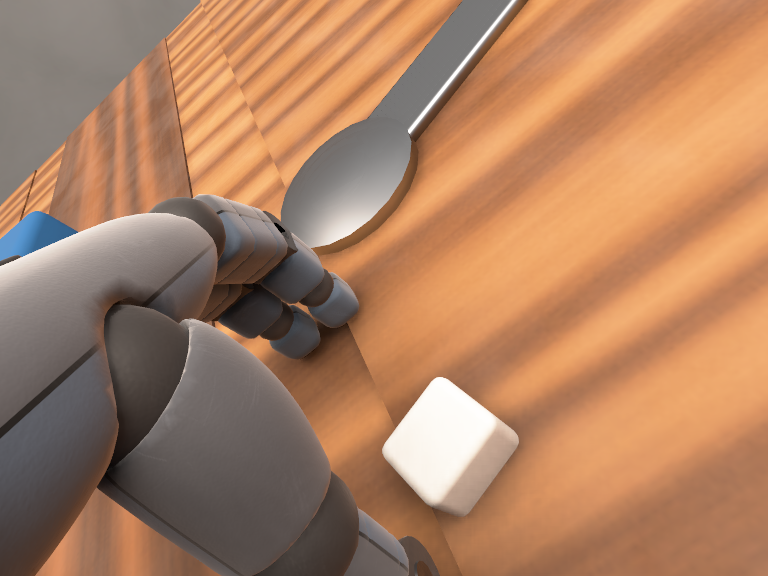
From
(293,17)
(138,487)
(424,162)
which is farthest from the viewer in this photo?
(293,17)

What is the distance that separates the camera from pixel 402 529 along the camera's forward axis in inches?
5.28

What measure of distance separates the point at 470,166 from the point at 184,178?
0.23 metres

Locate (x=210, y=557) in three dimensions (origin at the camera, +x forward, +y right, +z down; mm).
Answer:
(73, -26, 40)

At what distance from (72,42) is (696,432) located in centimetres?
251.3

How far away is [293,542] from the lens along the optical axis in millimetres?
76

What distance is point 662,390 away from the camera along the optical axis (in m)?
0.11

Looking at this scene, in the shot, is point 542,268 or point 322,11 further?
point 322,11

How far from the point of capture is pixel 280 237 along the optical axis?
5.72 inches

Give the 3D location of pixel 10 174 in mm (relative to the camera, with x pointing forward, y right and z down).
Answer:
(2203, -1657, -504)

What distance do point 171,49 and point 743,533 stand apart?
0.64m

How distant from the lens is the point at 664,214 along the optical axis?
0.442 ft

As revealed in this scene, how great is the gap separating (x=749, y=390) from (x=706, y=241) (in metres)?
0.04

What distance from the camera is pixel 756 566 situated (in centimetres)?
9.1

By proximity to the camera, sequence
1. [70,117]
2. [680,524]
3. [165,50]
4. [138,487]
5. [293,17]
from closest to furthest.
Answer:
1. [138,487]
2. [680,524]
3. [293,17]
4. [165,50]
5. [70,117]

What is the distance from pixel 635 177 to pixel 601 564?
0.339 ft

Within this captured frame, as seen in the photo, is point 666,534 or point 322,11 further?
point 322,11

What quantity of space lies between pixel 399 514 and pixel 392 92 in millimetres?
182

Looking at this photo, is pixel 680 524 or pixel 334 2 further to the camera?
pixel 334 2

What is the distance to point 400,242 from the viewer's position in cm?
18.8

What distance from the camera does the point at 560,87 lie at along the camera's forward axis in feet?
0.59

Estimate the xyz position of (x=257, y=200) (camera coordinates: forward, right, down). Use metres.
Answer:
(0.272, -0.069, -0.048)

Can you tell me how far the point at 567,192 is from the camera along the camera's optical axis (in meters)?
0.16
